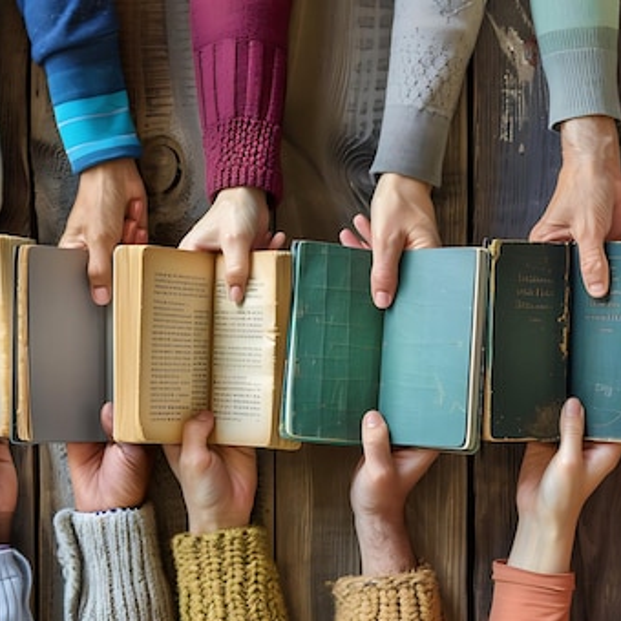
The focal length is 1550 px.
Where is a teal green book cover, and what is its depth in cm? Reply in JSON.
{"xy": [435, 349], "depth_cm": 152.6}
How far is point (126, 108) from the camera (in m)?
1.606
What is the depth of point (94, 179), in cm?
160.1
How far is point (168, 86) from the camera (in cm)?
165.6
